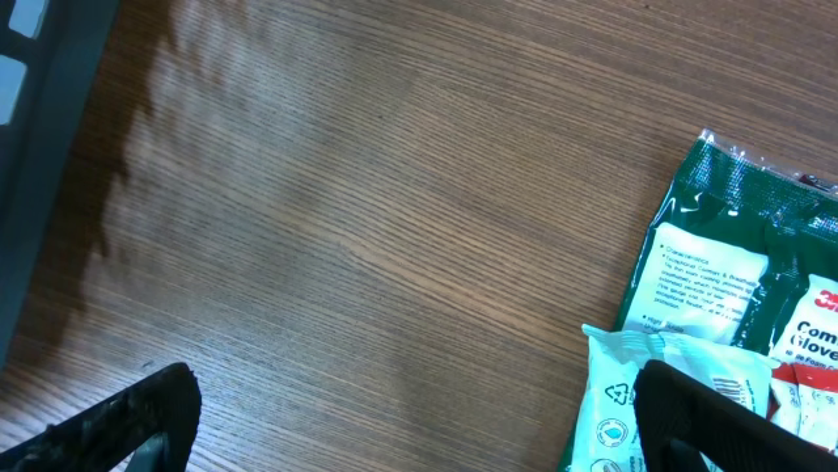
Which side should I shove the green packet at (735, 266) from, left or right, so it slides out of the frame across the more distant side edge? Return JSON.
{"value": "right"}
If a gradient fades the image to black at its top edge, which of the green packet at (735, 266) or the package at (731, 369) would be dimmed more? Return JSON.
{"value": "the green packet"}
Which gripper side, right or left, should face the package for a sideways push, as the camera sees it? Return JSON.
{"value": "right"}
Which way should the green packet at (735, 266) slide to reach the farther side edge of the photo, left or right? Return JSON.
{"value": "left"}
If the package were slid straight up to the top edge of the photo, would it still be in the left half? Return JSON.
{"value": "no"}
